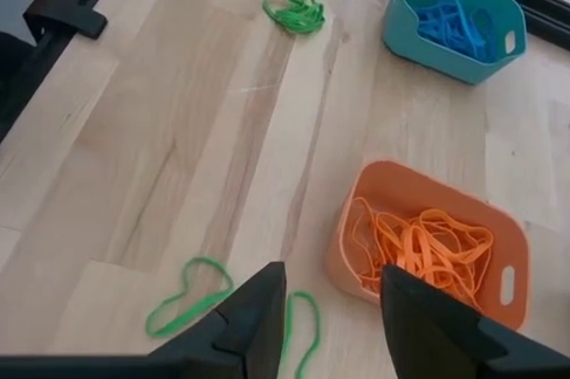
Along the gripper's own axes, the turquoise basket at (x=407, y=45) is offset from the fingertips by 4.2 inches right, 3.2 inches up and 14.0 inches forward.
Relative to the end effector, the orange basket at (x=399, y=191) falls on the right.
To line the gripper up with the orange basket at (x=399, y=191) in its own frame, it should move 2.8 inches right and 1.5 inches down.
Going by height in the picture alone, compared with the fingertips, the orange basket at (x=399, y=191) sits higher.
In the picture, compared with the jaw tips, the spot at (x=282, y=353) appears lower.
